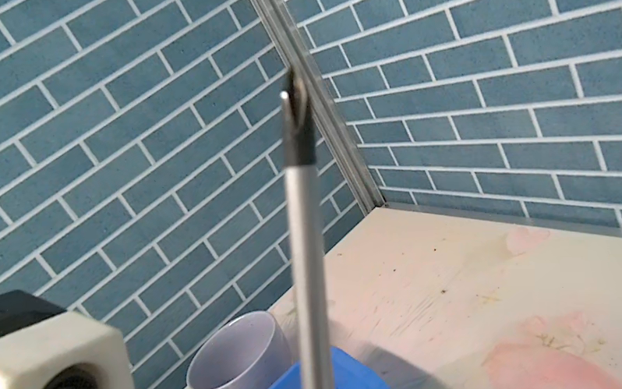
How far off is the spot at pixel <325, 31> from whoever took this picture?
around 0.770 m
Give me the range from the camera to the spot at pixel <204, 307>.
around 0.811 m
When you look at this photo, can you tell me which of the two, the spot at pixel <560, 67> or the spot at pixel <224, 12>, is positioned farther away from the camera that took it?
the spot at pixel <224, 12>
Let me know the depth of the spot at pixel <322, 115>.
around 0.856 m
does the spot at pixel <108, 98> sit further than 1.1 m away from the lens
no
Report the depth value at the spot at pixel <73, 290>.
around 0.712 m
Give the 3D distance separating the spot at pixel <108, 98> and the spot at pixel <73, 290>.
around 0.249 m
